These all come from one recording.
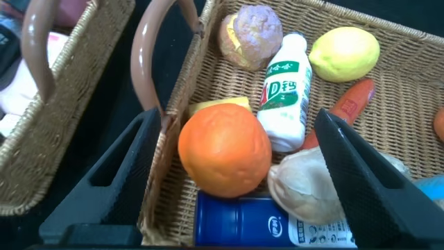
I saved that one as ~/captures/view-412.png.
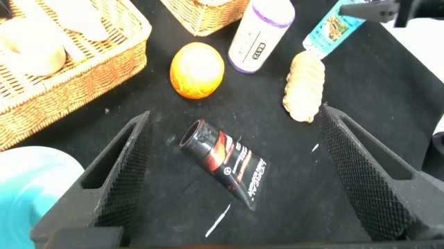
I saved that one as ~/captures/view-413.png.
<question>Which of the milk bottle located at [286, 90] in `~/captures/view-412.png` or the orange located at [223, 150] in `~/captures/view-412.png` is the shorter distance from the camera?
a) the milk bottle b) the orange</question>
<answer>b</answer>
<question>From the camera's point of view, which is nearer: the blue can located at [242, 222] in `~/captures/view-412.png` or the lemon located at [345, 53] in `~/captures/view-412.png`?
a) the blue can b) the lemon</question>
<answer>a</answer>
